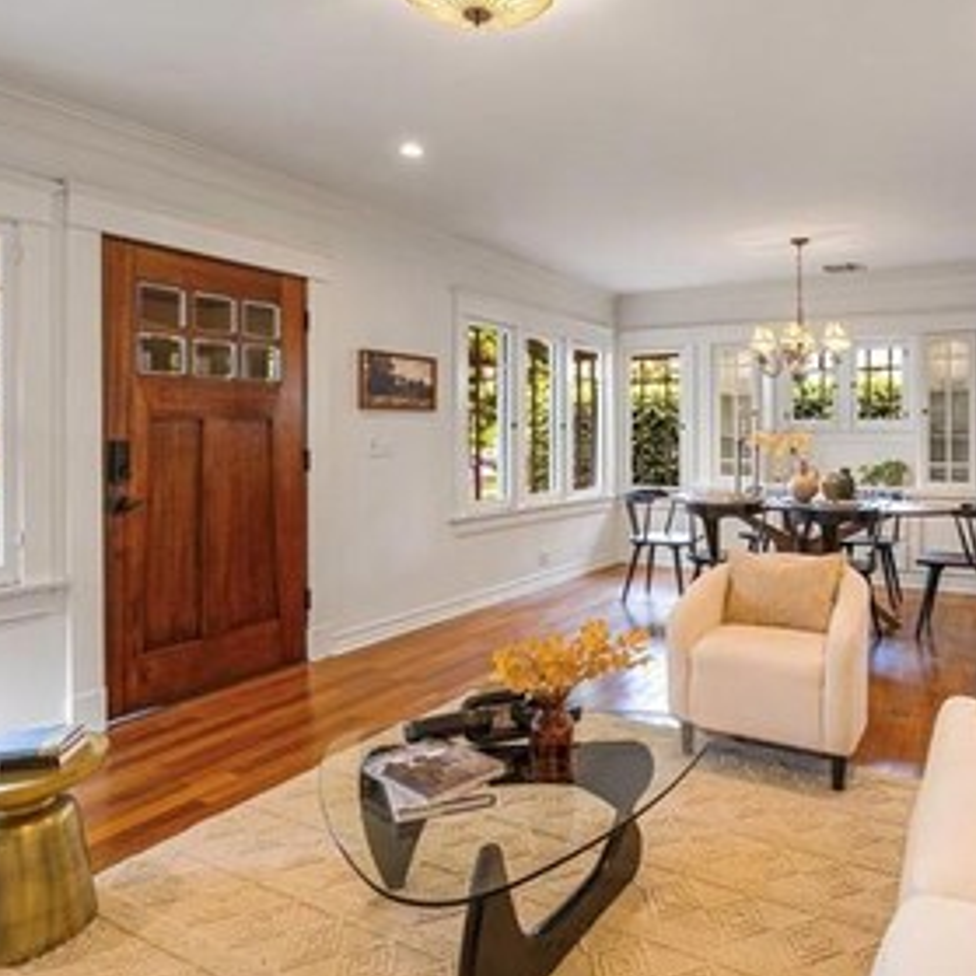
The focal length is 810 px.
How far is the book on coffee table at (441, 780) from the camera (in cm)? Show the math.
Opposite edges: (374, 788), (504, 764)
Actual size: about 32.1 cm
Apparent size = sqrt((504 - 374)^2 + (788 - 764)^2) = 132 px
Depth = focal length * actual size / apparent size = 810 * 32.1 / 132 = 197.0 cm
